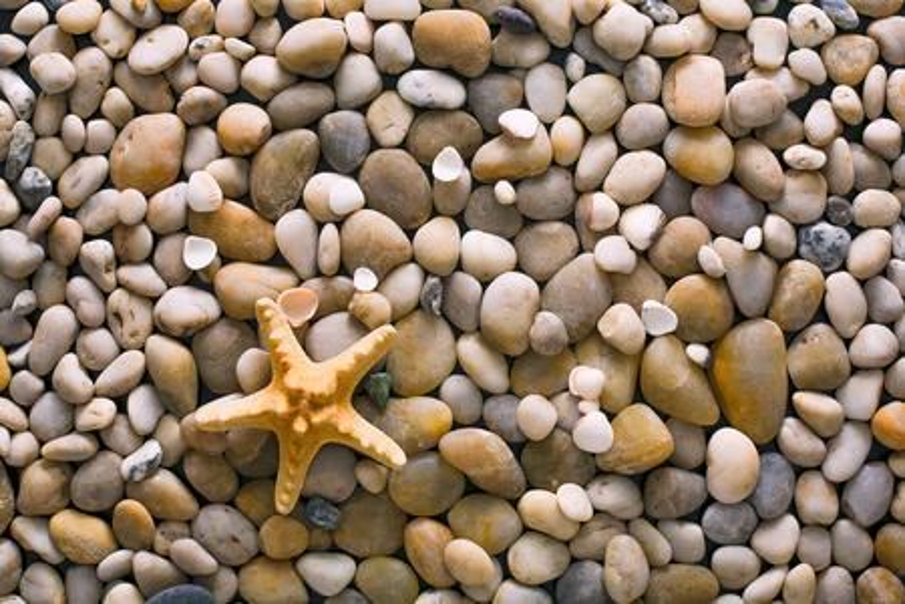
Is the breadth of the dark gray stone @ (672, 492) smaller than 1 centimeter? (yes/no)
no
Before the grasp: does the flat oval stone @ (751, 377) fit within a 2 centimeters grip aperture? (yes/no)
no
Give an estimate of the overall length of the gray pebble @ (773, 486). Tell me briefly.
Somewhere around 3.2 centimeters.
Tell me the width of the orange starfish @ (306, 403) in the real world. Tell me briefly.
9.8 centimeters
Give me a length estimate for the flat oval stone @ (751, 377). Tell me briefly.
Best guess, 5.9 centimeters.
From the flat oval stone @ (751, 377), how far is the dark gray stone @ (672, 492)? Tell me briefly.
Looks like 6.8 centimeters.
